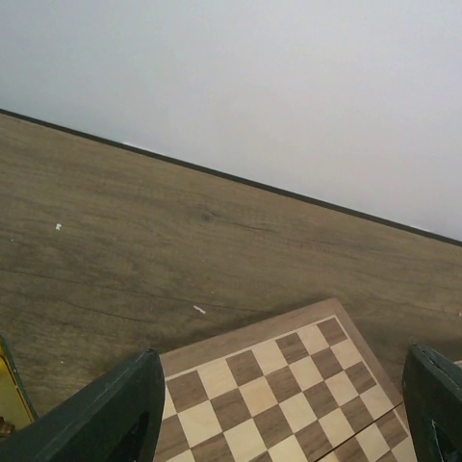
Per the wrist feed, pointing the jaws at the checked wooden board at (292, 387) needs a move down.
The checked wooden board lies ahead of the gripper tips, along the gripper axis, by 8 in.
